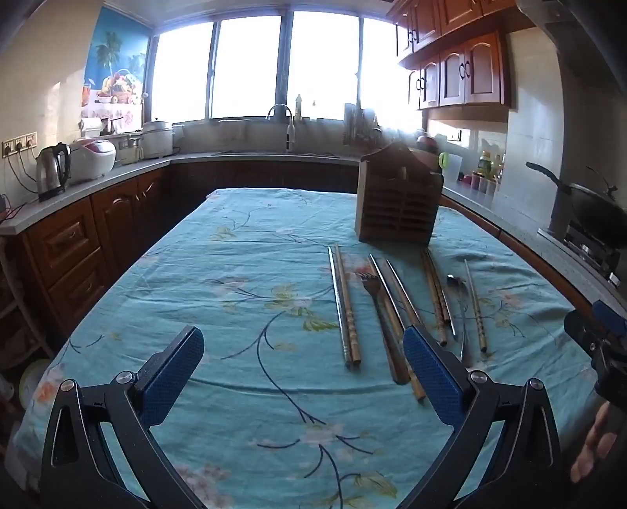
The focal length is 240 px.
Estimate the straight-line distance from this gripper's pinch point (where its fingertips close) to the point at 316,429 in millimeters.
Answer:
79

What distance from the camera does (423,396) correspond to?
0.15 m

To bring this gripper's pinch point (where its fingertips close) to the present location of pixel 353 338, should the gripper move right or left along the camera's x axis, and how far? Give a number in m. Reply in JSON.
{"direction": "right", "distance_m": 0.046}

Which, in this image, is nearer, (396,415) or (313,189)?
(396,415)

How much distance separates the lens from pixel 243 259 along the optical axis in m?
0.33

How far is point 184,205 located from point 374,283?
143.2 centimetres

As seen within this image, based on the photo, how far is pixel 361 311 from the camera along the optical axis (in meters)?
0.24

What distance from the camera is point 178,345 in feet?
0.27

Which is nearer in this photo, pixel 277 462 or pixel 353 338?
pixel 277 462

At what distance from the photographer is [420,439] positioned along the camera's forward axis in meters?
0.12

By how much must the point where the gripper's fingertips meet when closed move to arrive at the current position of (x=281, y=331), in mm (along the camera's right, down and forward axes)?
(-19, 32, 82)

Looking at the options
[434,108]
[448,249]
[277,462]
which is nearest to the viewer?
[277,462]

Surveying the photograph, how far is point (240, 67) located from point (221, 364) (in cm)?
220.3

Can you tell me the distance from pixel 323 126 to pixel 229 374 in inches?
73.33

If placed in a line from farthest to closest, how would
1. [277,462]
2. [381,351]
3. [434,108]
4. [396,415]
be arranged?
[434,108], [381,351], [396,415], [277,462]

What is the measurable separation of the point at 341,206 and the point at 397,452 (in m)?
0.54

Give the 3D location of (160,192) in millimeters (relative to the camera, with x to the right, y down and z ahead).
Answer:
(-822, -378, 1202)

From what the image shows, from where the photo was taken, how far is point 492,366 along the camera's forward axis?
163 millimetres

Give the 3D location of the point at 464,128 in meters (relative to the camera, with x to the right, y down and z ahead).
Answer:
(1.133, -0.896, 1.222)

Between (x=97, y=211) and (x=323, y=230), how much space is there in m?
0.92

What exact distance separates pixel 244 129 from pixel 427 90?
139.7 centimetres

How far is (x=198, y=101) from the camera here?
1.63 metres

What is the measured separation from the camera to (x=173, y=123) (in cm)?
168.4

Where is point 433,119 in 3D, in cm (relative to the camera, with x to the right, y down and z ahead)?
(109.7, -115.0, 156.0)

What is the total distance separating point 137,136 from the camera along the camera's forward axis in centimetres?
131.3

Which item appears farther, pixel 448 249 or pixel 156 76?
pixel 156 76

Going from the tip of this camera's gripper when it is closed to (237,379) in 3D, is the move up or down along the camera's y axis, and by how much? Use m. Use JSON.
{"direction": "down", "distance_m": 0.057}
